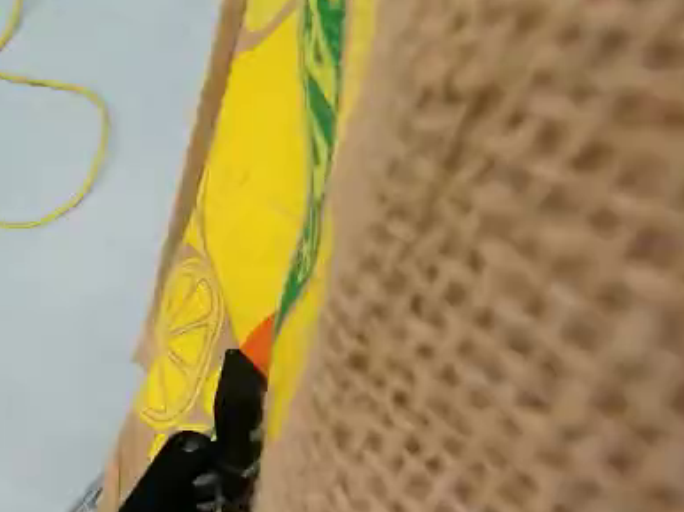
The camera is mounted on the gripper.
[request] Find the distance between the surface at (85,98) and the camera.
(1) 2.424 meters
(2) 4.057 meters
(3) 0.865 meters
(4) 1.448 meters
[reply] (3)
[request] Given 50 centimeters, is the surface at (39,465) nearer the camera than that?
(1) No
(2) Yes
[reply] (1)
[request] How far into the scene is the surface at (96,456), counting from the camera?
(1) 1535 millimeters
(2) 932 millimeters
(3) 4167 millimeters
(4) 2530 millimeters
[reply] (2)
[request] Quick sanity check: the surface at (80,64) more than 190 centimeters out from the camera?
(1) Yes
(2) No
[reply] (2)
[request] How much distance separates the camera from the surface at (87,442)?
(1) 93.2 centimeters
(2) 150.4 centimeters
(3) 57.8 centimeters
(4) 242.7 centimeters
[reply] (1)
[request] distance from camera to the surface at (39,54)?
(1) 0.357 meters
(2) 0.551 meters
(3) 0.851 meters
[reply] (3)
